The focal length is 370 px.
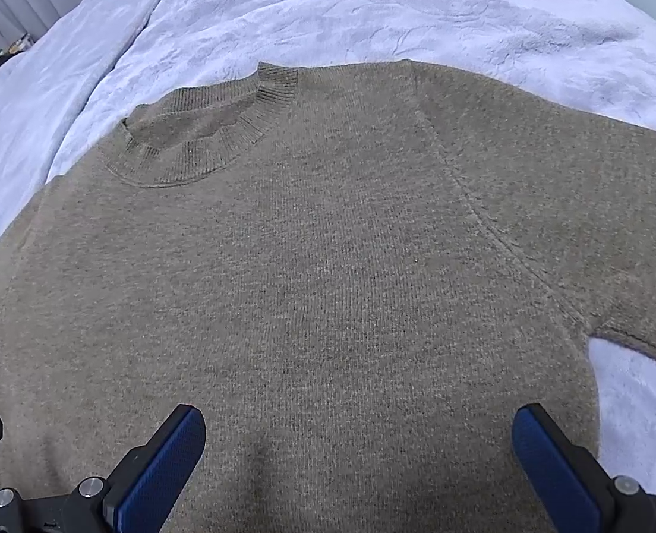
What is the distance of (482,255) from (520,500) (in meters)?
0.111

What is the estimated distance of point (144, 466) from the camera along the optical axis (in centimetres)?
7.6

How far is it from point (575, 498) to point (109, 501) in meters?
0.109

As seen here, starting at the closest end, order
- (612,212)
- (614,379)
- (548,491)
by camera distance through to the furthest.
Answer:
(548,491)
(614,379)
(612,212)

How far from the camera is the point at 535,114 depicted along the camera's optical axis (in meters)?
0.184

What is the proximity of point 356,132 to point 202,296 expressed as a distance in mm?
126

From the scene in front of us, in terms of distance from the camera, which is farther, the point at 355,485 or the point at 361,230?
the point at 361,230

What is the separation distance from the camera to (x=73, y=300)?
0.200m

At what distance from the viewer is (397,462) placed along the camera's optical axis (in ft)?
0.424

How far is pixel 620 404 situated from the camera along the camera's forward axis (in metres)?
0.115

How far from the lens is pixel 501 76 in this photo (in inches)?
8.28

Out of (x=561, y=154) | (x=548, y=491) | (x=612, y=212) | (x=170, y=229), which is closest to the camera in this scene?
(x=548, y=491)

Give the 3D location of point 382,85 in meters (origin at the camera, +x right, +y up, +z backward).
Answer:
(0.033, 0.118, -0.214)

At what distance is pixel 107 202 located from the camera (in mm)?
231

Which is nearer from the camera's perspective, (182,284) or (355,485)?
(355,485)

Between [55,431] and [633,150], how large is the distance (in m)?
0.390

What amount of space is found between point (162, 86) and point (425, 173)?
257mm

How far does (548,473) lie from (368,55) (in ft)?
0.898

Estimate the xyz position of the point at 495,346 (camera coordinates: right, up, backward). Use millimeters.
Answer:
(69, -32, -138)

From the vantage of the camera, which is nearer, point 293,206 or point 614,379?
point 614,379

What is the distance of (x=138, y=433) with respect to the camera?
155 millimetres

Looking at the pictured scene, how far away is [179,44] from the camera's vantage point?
30.6 cm

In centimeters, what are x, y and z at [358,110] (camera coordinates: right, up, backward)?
(1.7, 9.7, -21.3)
